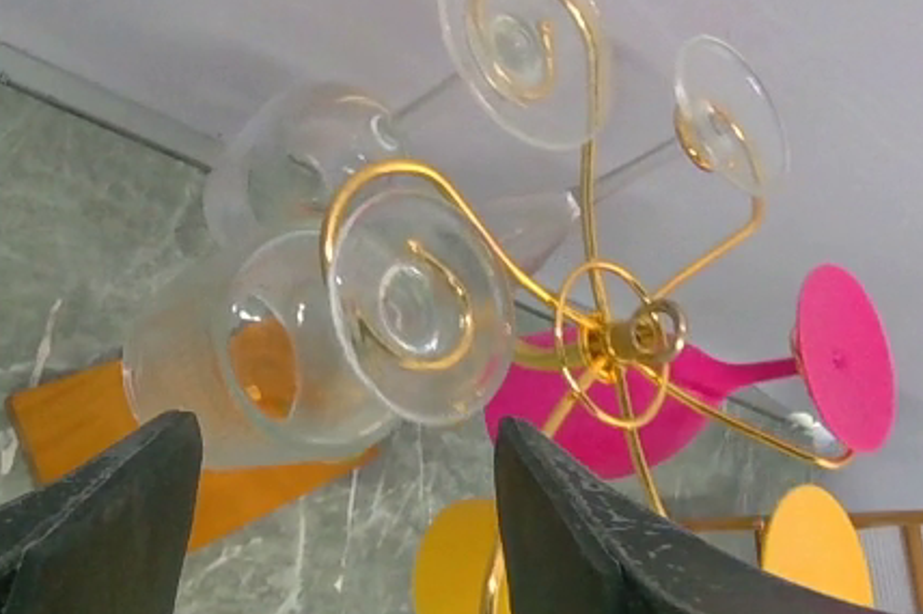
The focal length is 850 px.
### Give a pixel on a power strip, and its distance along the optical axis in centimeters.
Not in this picture.

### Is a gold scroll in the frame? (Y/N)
Y.

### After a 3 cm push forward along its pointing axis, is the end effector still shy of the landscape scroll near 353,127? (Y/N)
Not visible.

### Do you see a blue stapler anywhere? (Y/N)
N.

